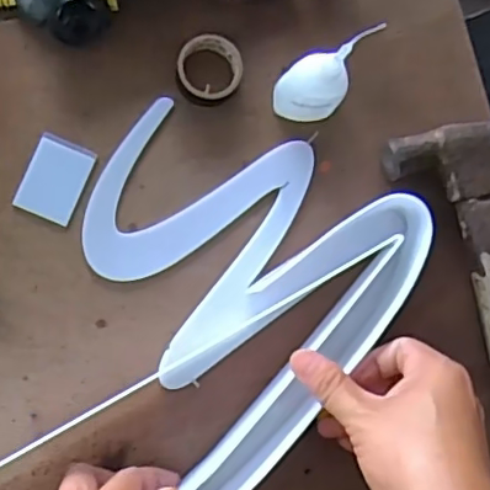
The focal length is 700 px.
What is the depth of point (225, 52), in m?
0.468
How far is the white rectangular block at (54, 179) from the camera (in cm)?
46.7
